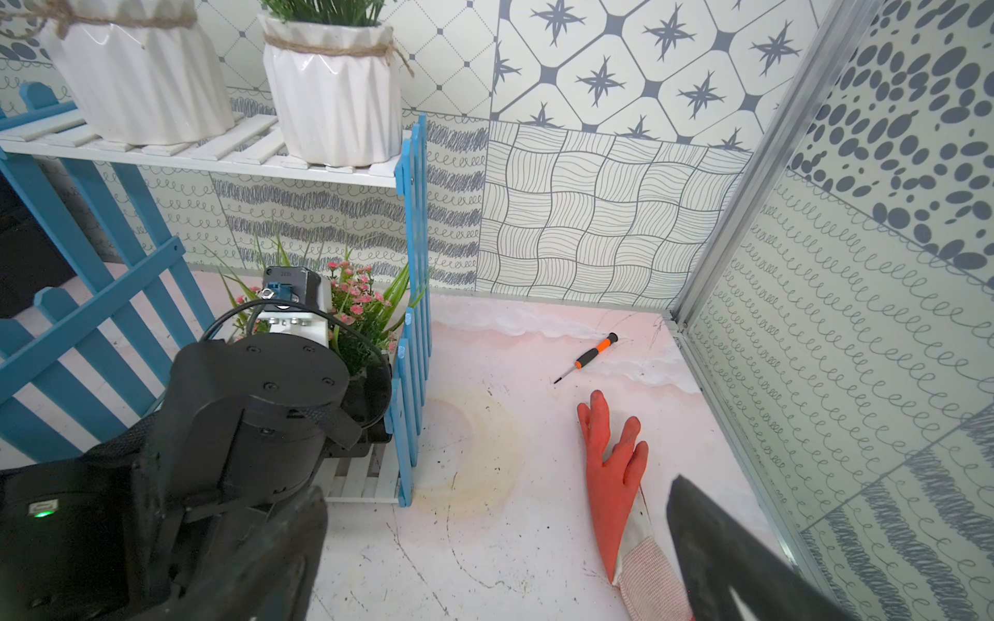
the orange glove at <612, 477> distance along gripper axis (millimeters): 193
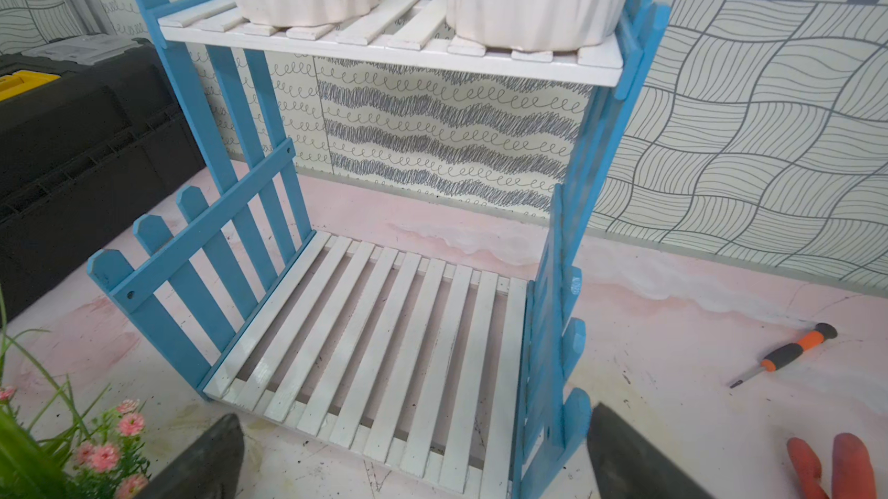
the blue-framed white slatted rack at <360, 311> distance along gripper axis (millimeters): 235
